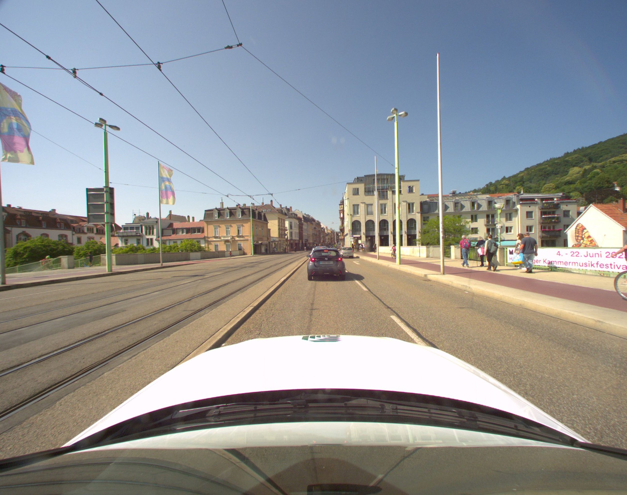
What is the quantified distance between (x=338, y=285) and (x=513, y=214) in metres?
53.8

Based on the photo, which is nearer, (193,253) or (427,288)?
(427,288)

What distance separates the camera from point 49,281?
41.8 feet

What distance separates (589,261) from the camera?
888 cm

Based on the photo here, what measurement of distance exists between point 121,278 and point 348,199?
38315 millimetres

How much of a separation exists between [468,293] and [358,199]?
1716 inches

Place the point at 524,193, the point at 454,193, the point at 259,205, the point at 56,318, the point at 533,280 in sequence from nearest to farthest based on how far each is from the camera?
the point at 56,318, the point at 533,280, the point at 524,193, the point at 454,193, the point at 259,205

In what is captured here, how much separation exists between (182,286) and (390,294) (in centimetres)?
794

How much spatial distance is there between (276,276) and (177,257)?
25.6 meters

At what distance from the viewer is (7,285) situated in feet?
37.0

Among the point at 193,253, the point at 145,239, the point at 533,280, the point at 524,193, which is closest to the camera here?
the point at 533,280

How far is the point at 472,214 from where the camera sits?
169 ft

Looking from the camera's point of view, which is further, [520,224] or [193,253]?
[520,224]

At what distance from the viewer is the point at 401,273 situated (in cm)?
1258

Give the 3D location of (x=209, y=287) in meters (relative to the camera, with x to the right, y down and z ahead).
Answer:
(-4.08, 1.56, 8.86)

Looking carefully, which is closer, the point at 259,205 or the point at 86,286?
the point at 86,286

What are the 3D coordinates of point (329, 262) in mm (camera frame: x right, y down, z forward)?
(527, 701, 10490)

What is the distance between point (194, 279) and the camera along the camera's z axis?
11702 millimetres

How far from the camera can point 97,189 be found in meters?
17.1

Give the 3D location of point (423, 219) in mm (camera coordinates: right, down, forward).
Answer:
(22167, -5615, 49415)

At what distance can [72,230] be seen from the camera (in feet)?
231

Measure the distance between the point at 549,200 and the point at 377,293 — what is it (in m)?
56.8

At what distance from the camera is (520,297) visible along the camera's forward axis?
585 centimetres
